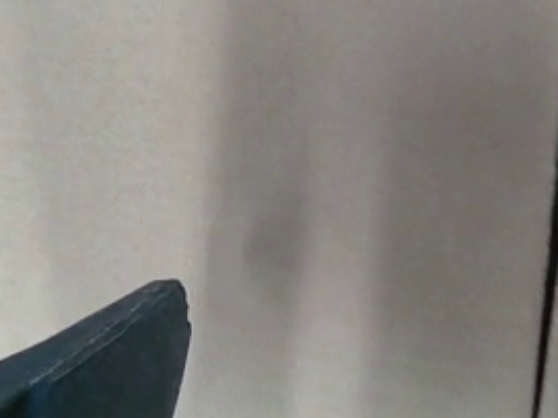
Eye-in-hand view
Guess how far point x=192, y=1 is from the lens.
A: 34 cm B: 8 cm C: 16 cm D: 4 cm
C

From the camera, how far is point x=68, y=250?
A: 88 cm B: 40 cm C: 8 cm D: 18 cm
D

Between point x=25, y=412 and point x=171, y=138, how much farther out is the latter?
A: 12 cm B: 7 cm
B

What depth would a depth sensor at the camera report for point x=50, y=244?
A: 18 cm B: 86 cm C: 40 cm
A

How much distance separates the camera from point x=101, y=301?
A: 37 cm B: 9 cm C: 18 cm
C

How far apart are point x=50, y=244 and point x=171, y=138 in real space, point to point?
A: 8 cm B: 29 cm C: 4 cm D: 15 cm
C

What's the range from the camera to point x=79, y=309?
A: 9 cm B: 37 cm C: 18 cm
C

